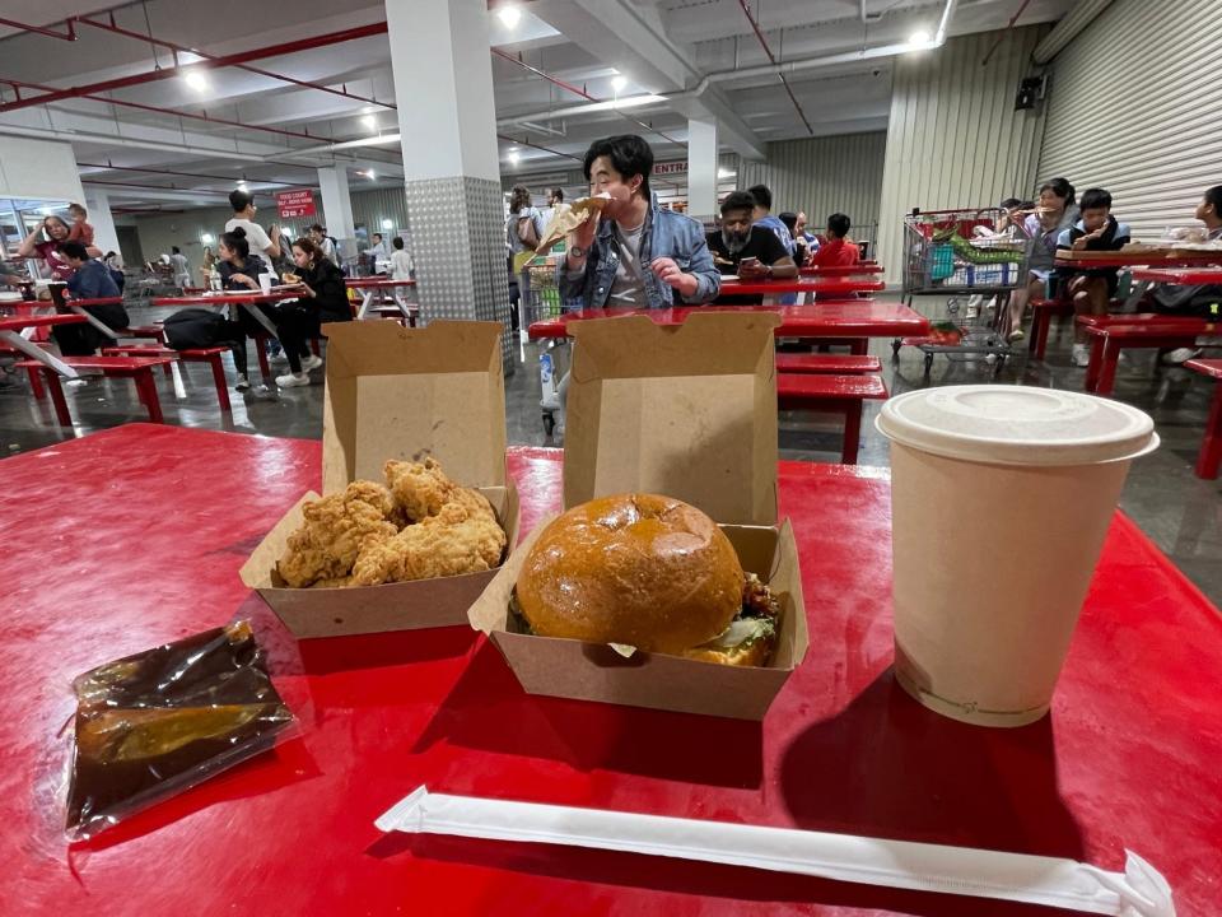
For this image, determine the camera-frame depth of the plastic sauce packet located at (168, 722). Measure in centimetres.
The plastic sauce packet located at (168, 722) sits about 27.1 centimetres away.
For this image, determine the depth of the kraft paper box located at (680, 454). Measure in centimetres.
The kraft paper box located at (680, 454) sits about 38.2 centimetres away.
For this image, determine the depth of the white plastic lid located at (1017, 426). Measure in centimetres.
The white plastic lid located at (1017, 426) sits about 23.9 centimetres away.
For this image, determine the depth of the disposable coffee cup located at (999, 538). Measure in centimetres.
The disposable coffee cup located at (999, 538) sits about 24.7 centimetres away.
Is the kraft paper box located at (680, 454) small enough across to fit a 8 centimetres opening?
No.
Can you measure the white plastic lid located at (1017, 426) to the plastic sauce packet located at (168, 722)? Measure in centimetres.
Approximately 30.9 centimetres.
